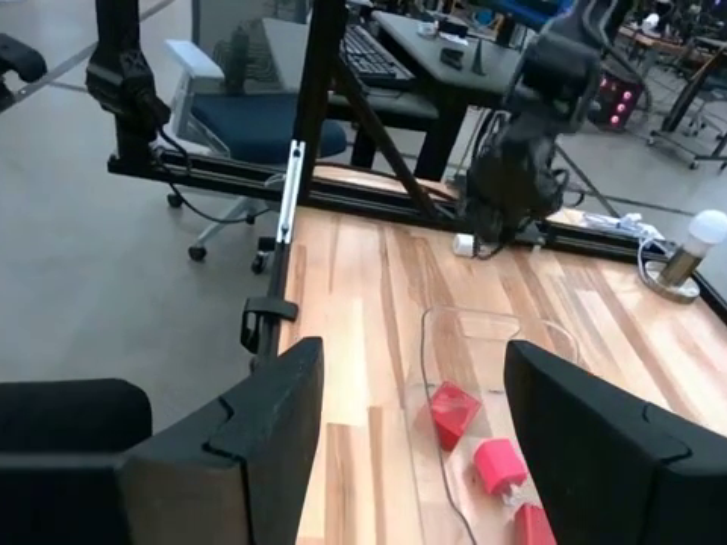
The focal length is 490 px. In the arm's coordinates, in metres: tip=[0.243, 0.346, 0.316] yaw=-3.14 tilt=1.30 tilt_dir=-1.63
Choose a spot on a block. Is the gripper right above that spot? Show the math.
Block: pixel (502, 470)
Going straight down, the gripper lands: below the picture
Gap right in the picture ≈ 0.170 m
Gap up in the picture ≈ 0.178 m
Picture right, in the arm's axes = (cos(yaw), sin(yaw)) = (cos(-3.14), sin(-3.14)) = (-1.000, -0.002)
Picture up, in the arm's axes = (-sin(yaw), cos(yaw)) = (0.002, -1.000)
Move = gap right × picture right + gap up × picture up = 0.170 × (-1.000, -0.002) + 0.178 × (0.002, -1.000) = (-0.170, -0.178) m
Target = tip + move = (0.243, 0.346) + (-0.170, -0.178) = (0.073, 0.168) m
Distance to move = √((-0.170)² + (-0.178)²) = 0.246 m
Lined up (within 0.02 m)? 0.246 ≥ 0.02, so no
